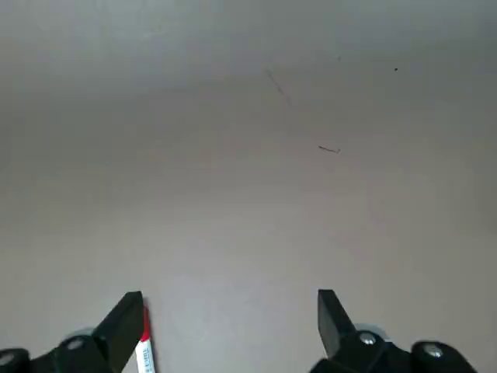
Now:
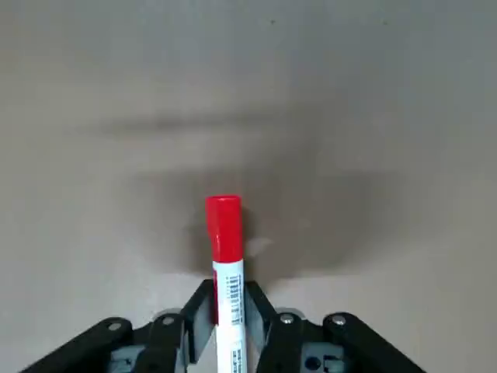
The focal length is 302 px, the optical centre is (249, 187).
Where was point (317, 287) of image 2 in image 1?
[209, 329]
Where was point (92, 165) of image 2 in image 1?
[80, 280]
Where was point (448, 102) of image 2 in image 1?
[261, 228]
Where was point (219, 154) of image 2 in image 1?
[148, 267]
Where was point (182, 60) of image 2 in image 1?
[122, 221]
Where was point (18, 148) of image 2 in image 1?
[37, 275]
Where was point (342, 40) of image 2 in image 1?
[203, 202]
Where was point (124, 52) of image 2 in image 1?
[90, 219]
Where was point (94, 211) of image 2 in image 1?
[84, 305]
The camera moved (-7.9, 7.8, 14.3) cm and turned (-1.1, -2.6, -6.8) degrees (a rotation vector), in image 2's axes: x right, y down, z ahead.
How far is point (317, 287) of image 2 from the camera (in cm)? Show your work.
Match in image 1: (209, 329)
Lens distortion: small
With the camera's turn undone = (209, 329) rotated by (1.1, 2.6, 6.8) degrees = (207, 316)
Disparity in x = 207 − 317 = -110 px
Pixels from centre = 207 − 249 = -42 px
Depth = (focal length × move right − pixels from centre × move ahead) / disparity = (302 × (-7.9) − (-42) × 14.3) / (-110) = (-2385.8 − (-600.6)) / (-110) = -1785.2 / (-110) = 16.2 cm
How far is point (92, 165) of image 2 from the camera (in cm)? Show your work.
Match in image 1: (80, 280)
Lens distortion: small
With the camera's turn undone = (80, 280) rotated by (1.1, 2.6, 6.8) degrees = (89, 252)
Disparity in y = 252 − 165 = 87 px
Pixels from centre = 252 − 187 = 65 px
Depth = (focal length × move down − pixels from centre × move ahead) / disparity = (302 × 7.8 − 65 × 14.3) / 87 = (2355.6 − 929.5) / 87 = 1426.1 / 87 = 16.4 cm
